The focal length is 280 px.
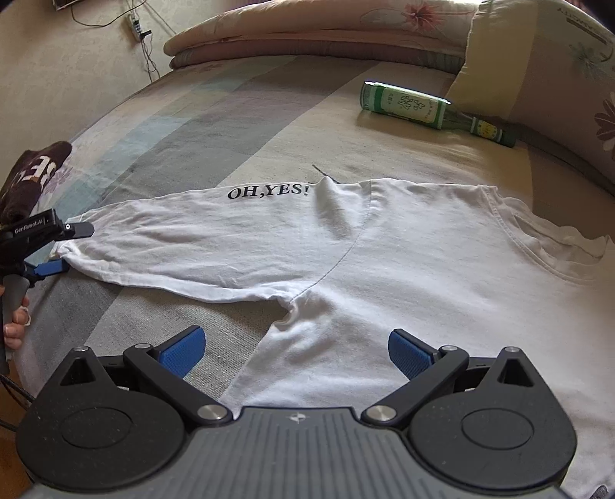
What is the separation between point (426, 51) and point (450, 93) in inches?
10.32

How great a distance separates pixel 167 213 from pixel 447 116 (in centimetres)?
39.6

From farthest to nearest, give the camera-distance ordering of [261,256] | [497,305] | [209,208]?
[209,208] > [261,256] > [497,305]

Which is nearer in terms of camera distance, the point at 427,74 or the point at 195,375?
the point at 195,375

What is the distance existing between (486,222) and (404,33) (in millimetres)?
525

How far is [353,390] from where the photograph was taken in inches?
6.89

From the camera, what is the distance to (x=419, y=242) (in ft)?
0.775

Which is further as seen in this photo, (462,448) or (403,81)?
(403,81)

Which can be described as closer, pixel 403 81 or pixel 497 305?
pixel 497 305

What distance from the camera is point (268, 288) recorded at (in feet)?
0.738

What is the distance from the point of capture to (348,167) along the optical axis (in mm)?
315

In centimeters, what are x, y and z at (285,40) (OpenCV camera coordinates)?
(-3.4, -64.7, 64.0)

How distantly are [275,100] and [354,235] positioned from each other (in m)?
0.358

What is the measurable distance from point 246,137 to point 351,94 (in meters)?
0.208

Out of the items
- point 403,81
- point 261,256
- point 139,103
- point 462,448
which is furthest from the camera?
point 139,103

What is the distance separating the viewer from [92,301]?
260mm

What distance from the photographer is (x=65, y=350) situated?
22.9 cm

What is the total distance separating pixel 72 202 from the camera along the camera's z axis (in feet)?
1.362

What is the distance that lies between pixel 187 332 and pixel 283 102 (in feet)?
1.517

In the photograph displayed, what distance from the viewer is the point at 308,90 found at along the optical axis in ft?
1.555

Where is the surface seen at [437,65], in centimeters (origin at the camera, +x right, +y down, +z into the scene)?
(32.6, -46.2, 48.8)

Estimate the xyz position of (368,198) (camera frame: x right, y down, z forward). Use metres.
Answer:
(0.070, -0.066, 0.274)

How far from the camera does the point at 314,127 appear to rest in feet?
1.237
